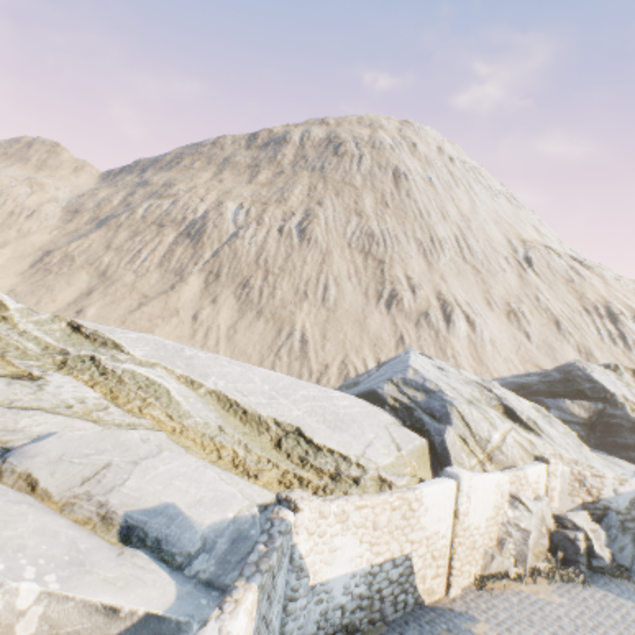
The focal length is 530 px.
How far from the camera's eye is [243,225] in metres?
65.4

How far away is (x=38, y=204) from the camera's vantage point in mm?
76309

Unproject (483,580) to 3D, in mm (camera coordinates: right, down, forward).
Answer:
(4826, 7586, 16560)

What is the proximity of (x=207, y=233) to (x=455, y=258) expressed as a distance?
30.9 m

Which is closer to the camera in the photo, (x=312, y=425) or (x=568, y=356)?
(x=312, y=425)

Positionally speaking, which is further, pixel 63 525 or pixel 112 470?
pixel 112 470

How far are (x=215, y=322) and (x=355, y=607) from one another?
40.5 meters

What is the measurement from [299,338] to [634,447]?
27.4 metres

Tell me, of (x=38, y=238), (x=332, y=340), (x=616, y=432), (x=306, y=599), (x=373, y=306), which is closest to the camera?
(x=306, y=599)

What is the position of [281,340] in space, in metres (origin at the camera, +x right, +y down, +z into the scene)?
(-3.46, 1.92, 49.59)

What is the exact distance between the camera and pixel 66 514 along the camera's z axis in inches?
341

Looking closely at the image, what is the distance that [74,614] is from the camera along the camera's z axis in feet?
22.0

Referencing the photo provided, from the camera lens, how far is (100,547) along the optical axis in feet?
26.5

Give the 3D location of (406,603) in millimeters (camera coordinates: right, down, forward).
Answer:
(2175, 7020, 14055)

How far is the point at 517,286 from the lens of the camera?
213 ft

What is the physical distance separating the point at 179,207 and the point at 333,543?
6462cm

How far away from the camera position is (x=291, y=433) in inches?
656

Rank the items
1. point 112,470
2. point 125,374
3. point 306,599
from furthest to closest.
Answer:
1. point 125,374
2. point 306,599
3. point 112,470

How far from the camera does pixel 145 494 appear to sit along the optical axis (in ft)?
31.1

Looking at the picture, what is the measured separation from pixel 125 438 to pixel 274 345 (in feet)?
127

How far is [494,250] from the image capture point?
7035 centimetres

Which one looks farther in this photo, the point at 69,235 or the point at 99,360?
the point at 69,235

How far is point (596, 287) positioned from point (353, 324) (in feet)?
117
